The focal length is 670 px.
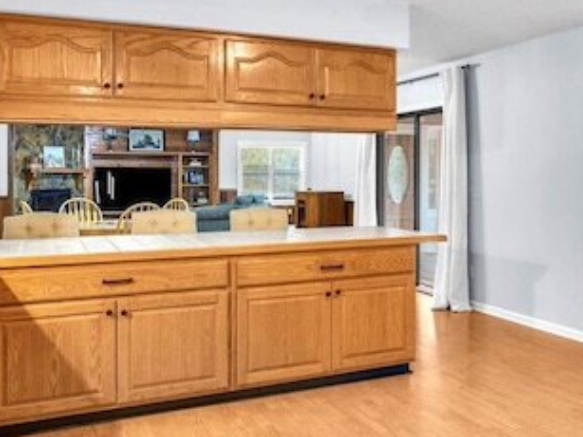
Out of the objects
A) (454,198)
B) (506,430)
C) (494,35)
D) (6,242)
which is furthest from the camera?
(454,198)

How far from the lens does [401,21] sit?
4.32 m

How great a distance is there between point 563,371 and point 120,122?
311cm

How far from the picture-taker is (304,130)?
4411mm

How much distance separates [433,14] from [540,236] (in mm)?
2010

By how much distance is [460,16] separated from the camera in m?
4.52

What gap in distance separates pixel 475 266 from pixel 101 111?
12.3 feet

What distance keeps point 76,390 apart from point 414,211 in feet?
14.7

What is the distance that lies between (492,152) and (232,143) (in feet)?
21.2

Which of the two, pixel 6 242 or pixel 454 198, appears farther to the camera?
pixel 454 198

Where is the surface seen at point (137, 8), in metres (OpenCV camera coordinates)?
(-0.84, -1.17, 3.75)

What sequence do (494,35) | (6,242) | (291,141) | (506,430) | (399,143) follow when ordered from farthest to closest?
(291,141), (399,143), (494,35), (6,242), (506,430)

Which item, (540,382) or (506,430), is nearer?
(506,430)

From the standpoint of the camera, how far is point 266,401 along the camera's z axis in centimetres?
379

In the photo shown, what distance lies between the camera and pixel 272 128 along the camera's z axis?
4.20 meters

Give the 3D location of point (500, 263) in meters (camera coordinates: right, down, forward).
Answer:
(1.85, 0.39, 5.75)

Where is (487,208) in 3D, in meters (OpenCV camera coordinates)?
(1.78, -0.10, 5.90)

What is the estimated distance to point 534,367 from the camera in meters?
4.26

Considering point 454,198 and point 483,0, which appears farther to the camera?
point 454,198

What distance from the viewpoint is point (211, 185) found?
10.7 m

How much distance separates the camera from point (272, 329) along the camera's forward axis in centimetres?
381

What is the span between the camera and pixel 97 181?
396 inches

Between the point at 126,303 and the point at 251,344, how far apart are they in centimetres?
73
